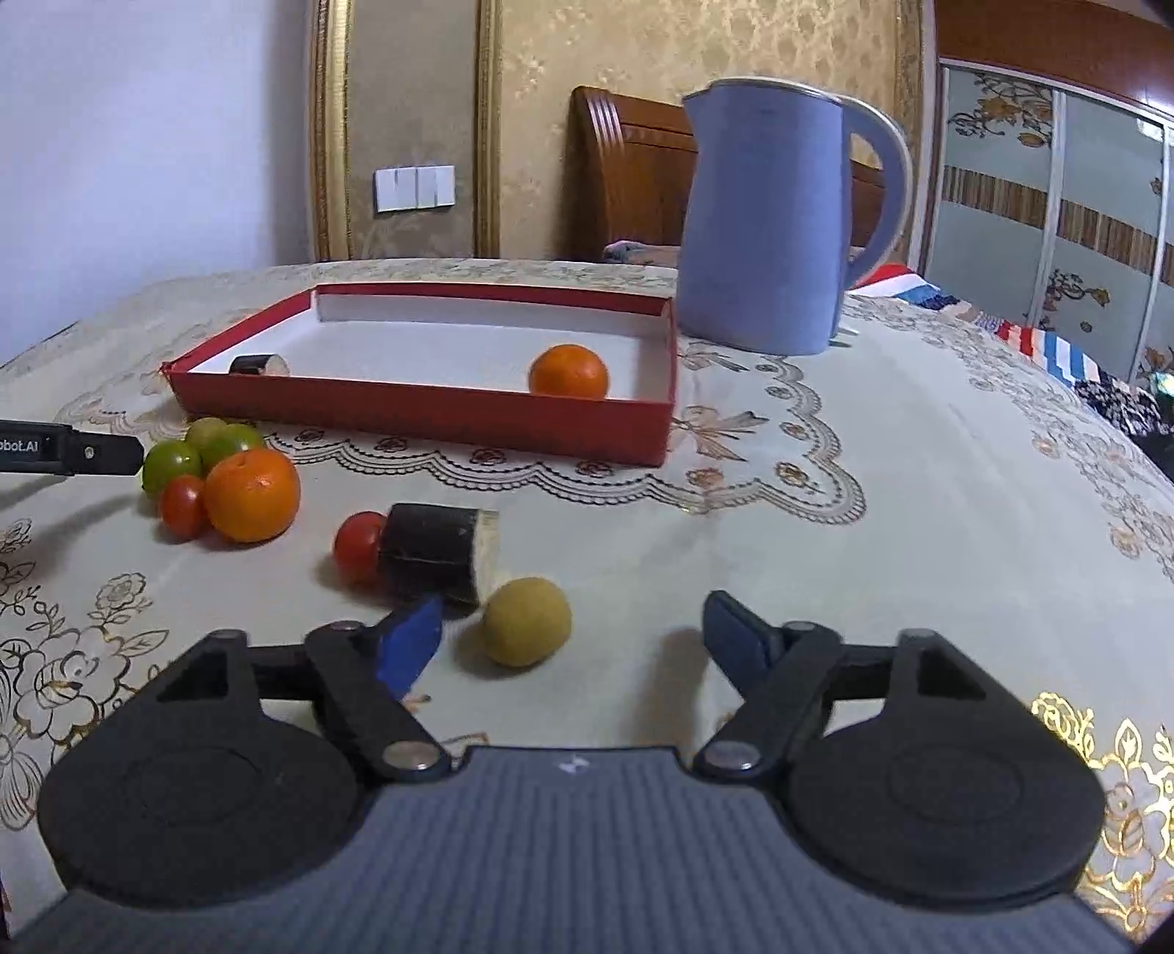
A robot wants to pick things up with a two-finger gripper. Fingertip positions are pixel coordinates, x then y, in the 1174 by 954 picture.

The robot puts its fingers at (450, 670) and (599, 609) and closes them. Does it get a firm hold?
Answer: Yes

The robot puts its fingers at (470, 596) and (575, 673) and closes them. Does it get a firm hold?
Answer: No

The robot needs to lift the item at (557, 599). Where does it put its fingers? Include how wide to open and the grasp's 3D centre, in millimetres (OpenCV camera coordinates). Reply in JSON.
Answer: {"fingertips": [[464, 667], [580, 606]], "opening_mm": 44, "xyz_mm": [-14, 53, 165]}

